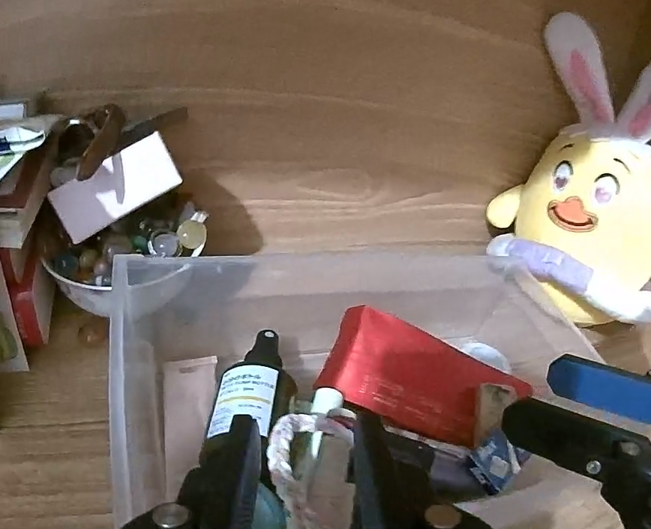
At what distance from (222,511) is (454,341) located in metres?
0.281

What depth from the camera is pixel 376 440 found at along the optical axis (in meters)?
0.104

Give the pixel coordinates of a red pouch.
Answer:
[409,380]

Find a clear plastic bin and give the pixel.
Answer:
(131, 353)

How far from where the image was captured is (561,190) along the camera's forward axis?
35.2 centimetres

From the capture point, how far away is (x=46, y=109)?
0.252 m

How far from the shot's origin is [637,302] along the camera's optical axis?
30.6cm

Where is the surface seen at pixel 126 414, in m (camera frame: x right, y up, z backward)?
(-0.070, -0.052, -0.146)

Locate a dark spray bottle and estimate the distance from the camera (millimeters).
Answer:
(247, 387), 203 millimeters

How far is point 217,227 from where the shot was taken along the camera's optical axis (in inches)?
13.96

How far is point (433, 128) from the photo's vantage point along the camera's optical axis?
0.371 m

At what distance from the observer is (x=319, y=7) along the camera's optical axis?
0.282 m

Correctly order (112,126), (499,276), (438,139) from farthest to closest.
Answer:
1. (438,139)
2. (499,276)
3. (112,126)

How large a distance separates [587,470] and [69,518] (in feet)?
0.712

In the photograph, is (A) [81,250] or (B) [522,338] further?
(B) [522,338]

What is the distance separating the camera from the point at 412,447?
21.7 cm

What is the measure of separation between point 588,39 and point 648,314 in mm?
238

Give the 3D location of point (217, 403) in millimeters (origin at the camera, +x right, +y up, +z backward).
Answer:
(-49, -63, -201)

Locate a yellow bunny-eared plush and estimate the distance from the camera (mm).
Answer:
[600,233], 321 mm

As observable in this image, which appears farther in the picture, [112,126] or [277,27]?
[277,27]

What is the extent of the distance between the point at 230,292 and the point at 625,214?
302 millimetres
